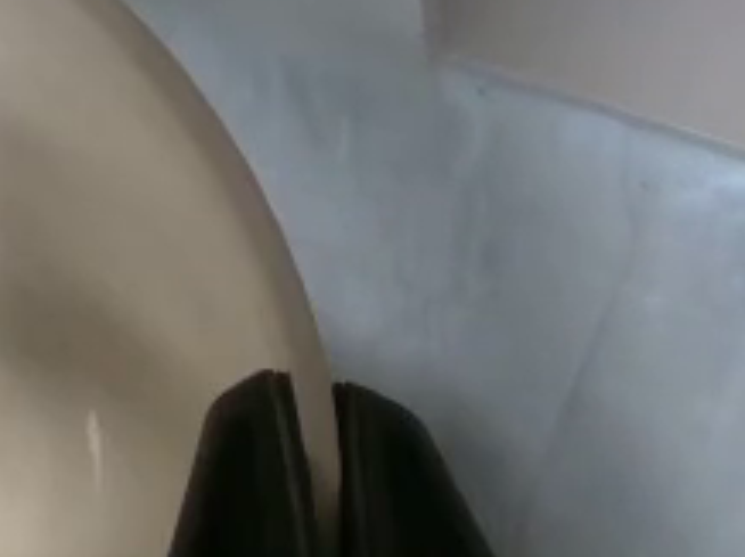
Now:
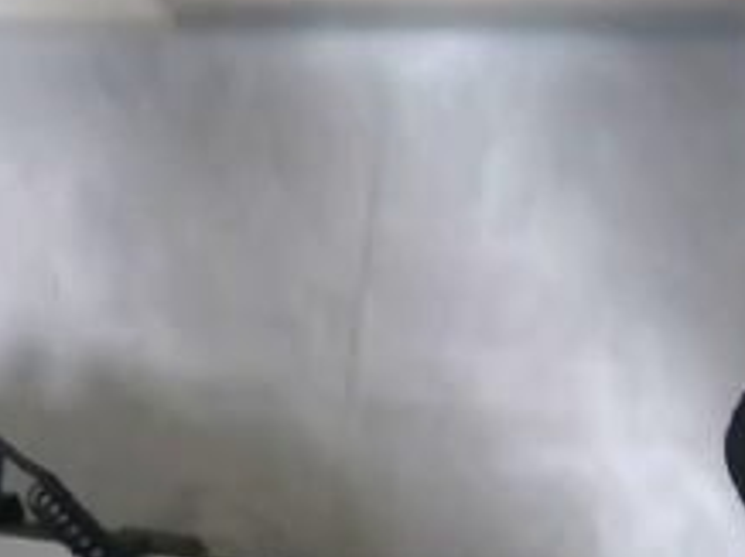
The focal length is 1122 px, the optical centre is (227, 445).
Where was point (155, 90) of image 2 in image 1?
[353, 122]
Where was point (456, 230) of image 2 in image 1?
[683, 416]
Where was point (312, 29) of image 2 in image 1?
[575, 104]
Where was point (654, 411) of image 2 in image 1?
out of view
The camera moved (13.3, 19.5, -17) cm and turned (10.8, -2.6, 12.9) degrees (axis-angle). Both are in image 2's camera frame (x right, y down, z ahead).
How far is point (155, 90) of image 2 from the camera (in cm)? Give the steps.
Same point in image 1: (353, 122)
Lens distortion: small
Corrected for the turn = (353, 122) rotated by (-10.8, 2.6, -12.9) degrees = (349, 314)
Shift in y = 314 − 90 = 224 px
Pixels from centre = 314 − 445 = -131 px
Depth = (focal length × move down − pixels from centre × move ahead) / shift = (1122 × 19.5 − (-131) × (-17)) / 224 = (21879 − 2227) / 224 = 19652 / 224 = 87.7 cm
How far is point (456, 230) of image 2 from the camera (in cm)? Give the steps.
Same point in image 1: (683, 416)
Lens distortion: small
Corrected for the turn = (683, 416) rotated by (-10.8, 2.6, -12.9) degrees = (751, 519)
Shift in x = 751 − 456 = 295 px
Pixels from centre = 751 − 227 = 524 px
Depth = (focal length × move right − pixels from centre × move ahead) / shift = (1122 × 13.3 − 524 × (-17)) / 295 = (14922.6 − (-8908)) / 295 = 23830.6 / 295 = 80.8 cm
